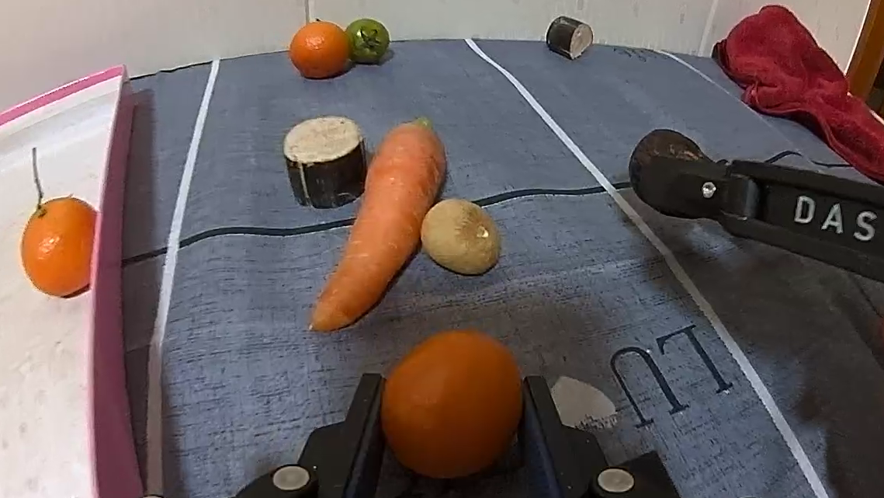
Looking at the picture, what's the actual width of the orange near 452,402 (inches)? 1.3 inches
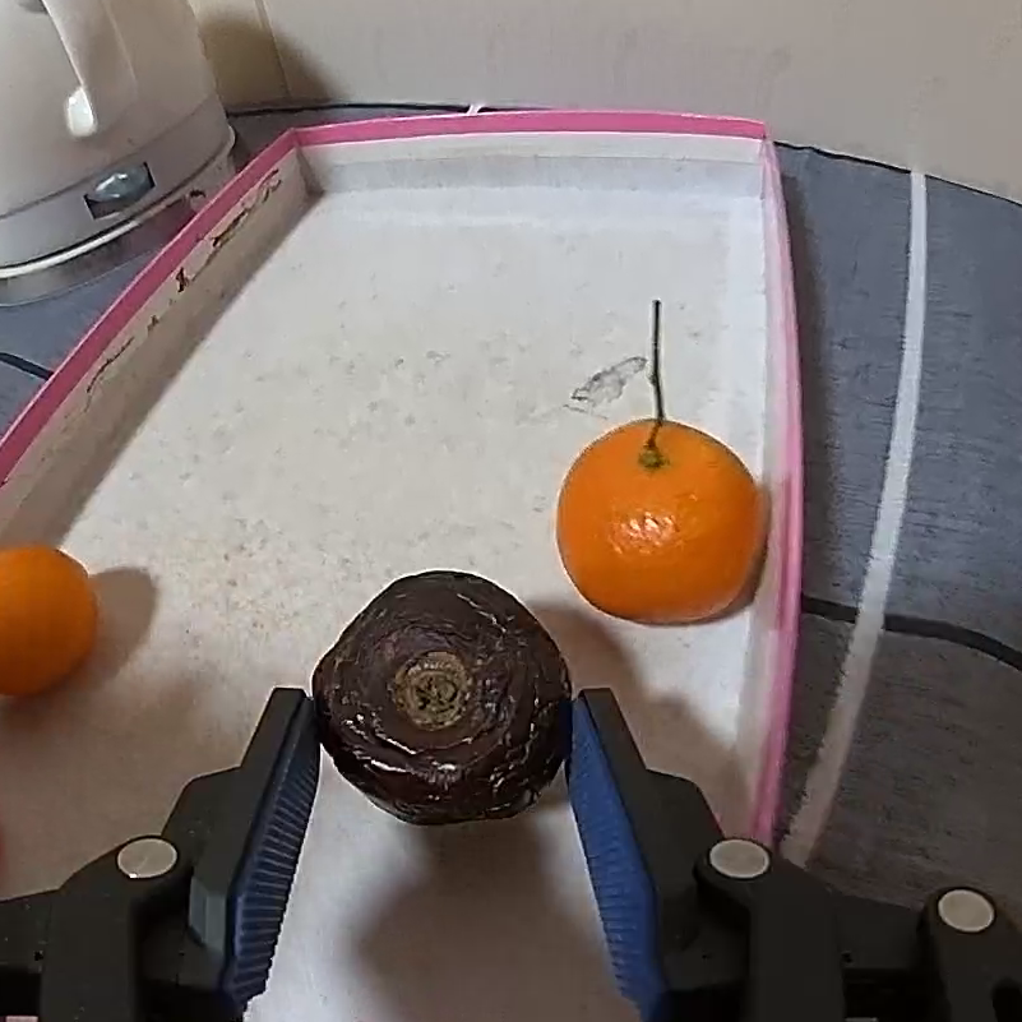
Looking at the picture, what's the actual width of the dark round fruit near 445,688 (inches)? 1.6 inches
